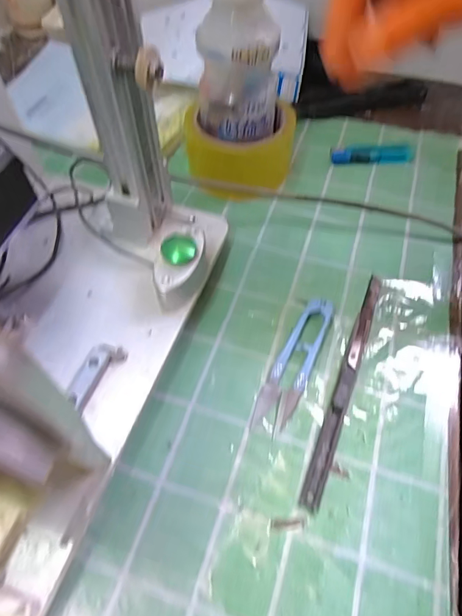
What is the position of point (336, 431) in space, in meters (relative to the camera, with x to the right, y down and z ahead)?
(0.065, 0.076, 0.254)

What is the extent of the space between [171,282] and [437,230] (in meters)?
0.227

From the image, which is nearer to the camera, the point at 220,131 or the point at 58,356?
the point at 58,356

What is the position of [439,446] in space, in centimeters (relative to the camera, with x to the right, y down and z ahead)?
(12.8, 8.5, 25.1)

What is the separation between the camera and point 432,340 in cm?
29.2

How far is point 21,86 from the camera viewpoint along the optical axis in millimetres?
421

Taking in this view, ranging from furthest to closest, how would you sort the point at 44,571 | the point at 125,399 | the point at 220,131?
the point at 220,131
the point at 125,399
the point at 44,571

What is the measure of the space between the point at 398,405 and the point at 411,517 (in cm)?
6.5

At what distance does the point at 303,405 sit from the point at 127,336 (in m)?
0.121

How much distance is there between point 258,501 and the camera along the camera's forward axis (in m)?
0.231

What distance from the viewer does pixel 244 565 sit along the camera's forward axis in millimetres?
214

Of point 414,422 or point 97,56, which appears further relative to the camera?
point 414,422

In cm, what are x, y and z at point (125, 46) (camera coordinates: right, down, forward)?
(-5.4, -13.4, 21.0)

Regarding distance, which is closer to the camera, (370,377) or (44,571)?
(44,571)

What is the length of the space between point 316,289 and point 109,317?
152mm

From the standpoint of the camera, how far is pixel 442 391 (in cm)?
27.3

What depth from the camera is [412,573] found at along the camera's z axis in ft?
0.695

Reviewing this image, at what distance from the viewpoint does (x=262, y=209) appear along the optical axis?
0.354 m

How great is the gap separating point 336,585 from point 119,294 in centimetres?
21.3

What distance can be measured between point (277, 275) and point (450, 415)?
0.152m

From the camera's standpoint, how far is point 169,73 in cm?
42.6

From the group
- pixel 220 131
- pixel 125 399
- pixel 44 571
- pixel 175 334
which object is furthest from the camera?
pixel 220 131

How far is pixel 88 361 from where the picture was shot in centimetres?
24.9
